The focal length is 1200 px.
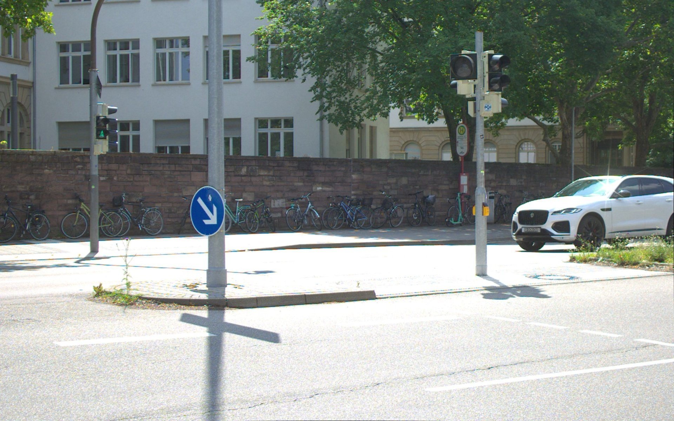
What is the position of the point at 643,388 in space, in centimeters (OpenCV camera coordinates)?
(228, 134, 890)

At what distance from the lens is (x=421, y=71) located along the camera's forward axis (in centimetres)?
3965

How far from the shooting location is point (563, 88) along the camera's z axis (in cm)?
4844

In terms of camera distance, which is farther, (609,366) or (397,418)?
(609,366)

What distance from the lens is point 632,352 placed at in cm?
1078

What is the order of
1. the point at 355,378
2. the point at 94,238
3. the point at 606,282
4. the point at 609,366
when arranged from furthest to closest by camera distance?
the point at 94,238, the point at 606,282, the point at 609,366, the point at 355,378

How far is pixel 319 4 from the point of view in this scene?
4576cm

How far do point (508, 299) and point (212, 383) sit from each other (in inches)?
267

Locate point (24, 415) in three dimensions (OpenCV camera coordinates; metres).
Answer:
(-1.97, 1.32, 7.63)

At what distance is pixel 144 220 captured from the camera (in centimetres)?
3268

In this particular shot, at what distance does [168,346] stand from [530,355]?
10.4ft

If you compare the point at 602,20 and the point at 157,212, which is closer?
the point at 157,212

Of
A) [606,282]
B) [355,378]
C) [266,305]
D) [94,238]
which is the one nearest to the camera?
[355,378]

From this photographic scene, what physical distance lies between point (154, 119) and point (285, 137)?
6181mm

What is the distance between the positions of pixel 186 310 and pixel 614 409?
6067 mm

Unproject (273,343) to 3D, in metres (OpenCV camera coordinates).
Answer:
(-0.55, 1.23, 10.87)

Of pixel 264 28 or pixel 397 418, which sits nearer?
pixel 397 418

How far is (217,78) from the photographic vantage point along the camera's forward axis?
51173 millimetres

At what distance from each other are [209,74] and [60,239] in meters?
21.0

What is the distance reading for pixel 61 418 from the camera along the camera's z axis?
754 cm

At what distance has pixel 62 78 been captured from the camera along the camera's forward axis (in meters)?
53.0

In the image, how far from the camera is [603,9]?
40.4 m

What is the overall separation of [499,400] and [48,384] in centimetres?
322
